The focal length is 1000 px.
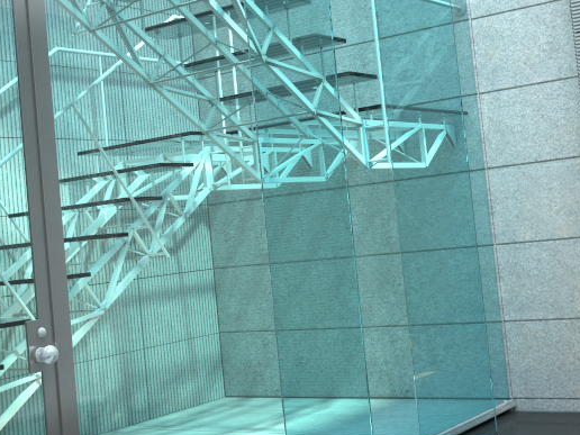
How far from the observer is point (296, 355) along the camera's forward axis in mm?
3654

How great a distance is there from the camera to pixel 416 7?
4346 mm

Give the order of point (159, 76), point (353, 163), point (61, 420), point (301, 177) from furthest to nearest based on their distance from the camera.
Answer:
point (353, 163)
point (301, 177)
point (159, 76)
point (61, 420)

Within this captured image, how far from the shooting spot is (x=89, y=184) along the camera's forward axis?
3063mm

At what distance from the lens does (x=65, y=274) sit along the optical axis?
2955 millimetres

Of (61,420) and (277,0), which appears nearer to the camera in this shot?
(61,420)

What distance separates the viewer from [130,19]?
3.25m

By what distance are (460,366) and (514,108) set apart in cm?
152

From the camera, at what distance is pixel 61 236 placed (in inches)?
116

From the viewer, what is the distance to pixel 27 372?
2841mm

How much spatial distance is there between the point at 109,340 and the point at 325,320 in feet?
2.72

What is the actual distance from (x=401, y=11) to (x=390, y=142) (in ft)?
1.93

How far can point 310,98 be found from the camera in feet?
11.7

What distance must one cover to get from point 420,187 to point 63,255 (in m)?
1.90

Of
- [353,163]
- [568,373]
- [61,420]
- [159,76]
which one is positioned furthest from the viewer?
[568,373]

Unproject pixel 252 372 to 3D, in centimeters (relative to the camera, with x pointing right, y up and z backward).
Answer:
(-13, -55, -358)

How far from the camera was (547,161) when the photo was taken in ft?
16.4

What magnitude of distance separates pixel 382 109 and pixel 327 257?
1.13m

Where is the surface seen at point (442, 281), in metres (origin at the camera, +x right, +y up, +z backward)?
(0.67, -0.28, -4.34)

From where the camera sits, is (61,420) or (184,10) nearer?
(61,420)

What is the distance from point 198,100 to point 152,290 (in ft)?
2.28

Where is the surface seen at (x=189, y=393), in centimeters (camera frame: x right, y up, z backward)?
(-33, -57, -333)

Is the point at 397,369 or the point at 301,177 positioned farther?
the point at 397,369
